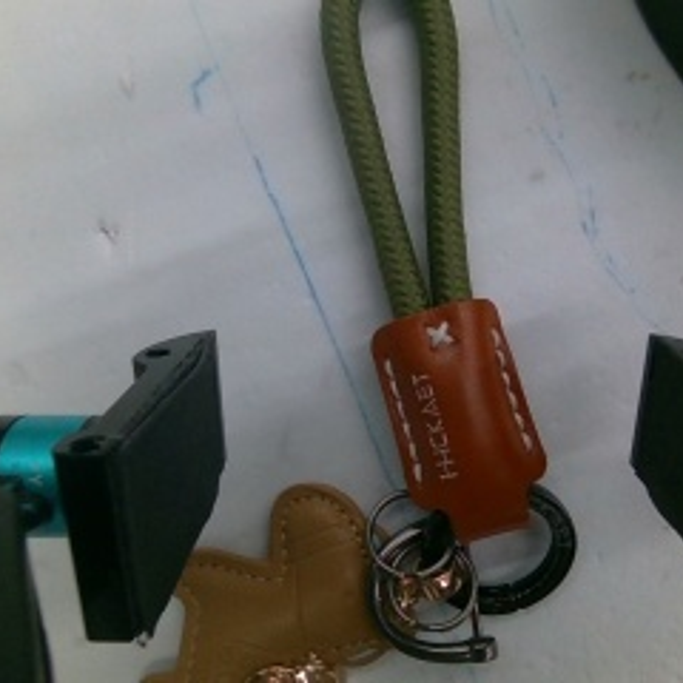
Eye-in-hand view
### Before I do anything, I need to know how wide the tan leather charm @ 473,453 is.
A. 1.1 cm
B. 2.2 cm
B

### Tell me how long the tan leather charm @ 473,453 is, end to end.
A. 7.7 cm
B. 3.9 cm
B

